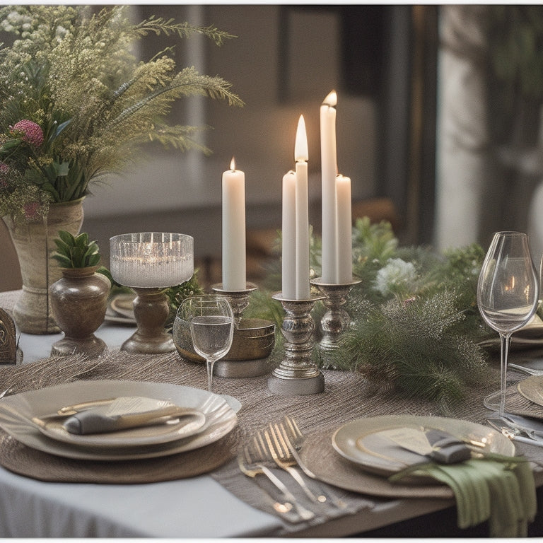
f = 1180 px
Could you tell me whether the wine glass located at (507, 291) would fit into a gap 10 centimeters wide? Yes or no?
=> Yes.
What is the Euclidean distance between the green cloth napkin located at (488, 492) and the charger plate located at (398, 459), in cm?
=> 11.0
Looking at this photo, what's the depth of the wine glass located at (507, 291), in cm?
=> 155.4
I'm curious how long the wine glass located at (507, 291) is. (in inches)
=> 9.5
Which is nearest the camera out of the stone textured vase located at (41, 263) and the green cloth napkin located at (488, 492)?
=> green cloth napkin
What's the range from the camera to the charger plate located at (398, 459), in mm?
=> 1362
